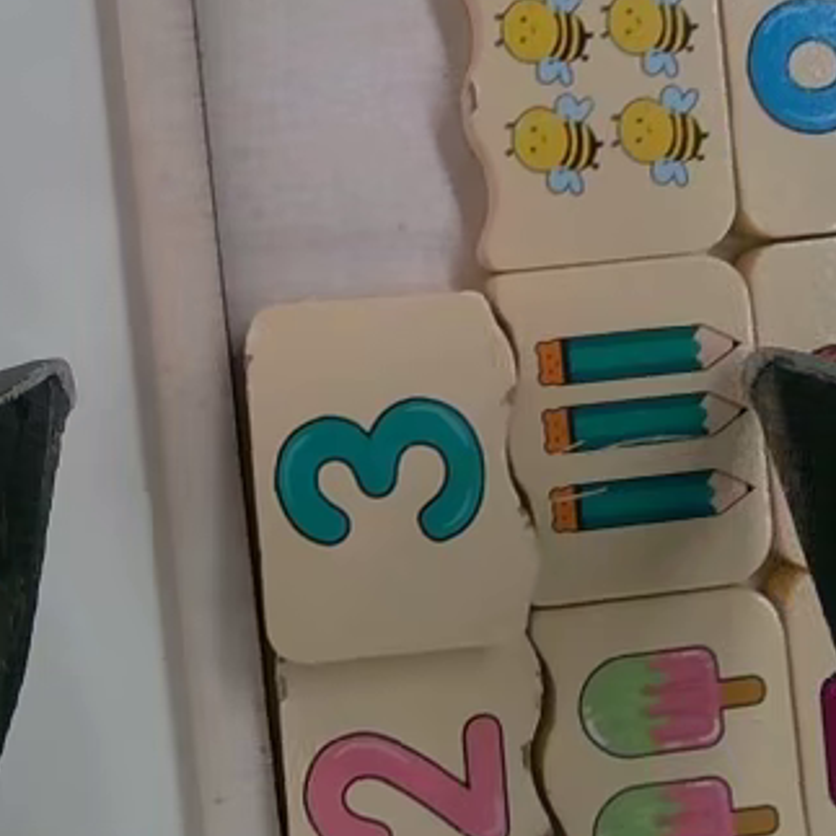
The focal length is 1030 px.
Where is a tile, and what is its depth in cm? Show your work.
Pixel: (389, 516)
Opposite edges: (377, 300), (404, 651)
Apparent span = sqrt((404 - 377)^2 + (651 - 300)^2) = 352 px
Physical span: about 3.6 cm
Depth = focal length * physical span / apparent span = 1030 * 3.6 / 352 = 10.5 cm
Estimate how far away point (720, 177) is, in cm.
10.9
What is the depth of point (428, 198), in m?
0.11
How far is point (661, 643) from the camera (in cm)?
10.8
